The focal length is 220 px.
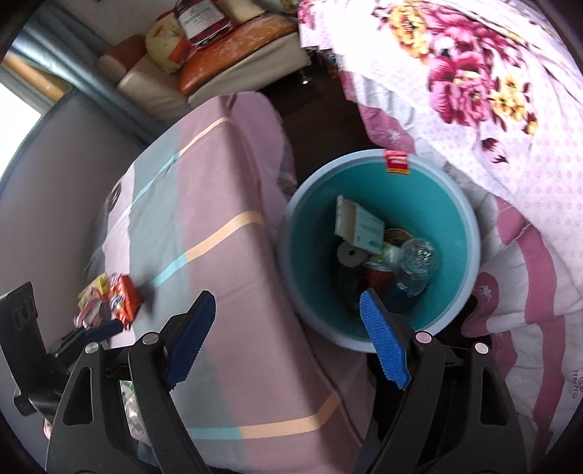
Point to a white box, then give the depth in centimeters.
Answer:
(358,224), 32.4 centimeters

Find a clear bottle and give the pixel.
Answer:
[417,262]

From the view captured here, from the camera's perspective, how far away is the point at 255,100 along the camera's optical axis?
45.9 centimetres

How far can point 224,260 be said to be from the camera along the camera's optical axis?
0.23m

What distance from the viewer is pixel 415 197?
275 millimetres

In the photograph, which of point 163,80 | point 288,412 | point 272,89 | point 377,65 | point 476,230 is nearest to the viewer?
point 288,412

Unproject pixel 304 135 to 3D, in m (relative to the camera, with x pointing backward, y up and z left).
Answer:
(-0.948, 0.453, -0.075)

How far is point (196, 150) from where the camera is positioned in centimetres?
32.0

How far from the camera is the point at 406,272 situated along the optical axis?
0.943ft

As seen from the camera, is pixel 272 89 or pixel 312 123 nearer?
pixel 312 123

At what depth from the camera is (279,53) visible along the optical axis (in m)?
0.80

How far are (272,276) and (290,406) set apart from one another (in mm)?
122

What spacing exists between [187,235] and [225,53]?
99.6 cm

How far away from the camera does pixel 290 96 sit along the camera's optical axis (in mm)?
1065

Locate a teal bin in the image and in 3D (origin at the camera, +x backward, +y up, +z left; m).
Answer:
[379, 189], at (-0.302, 0.067, -0.132)

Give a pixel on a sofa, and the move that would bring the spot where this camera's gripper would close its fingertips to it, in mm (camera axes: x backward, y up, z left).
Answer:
(204,66), offset (-657, 838, 398)

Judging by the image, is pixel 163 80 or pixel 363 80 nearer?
pixel 363 80

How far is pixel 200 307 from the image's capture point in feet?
0.32

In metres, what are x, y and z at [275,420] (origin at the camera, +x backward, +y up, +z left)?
(-0.149, -0.165, 0.012)

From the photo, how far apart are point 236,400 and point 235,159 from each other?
0.28 metres

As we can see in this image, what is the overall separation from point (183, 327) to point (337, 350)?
0.22 m
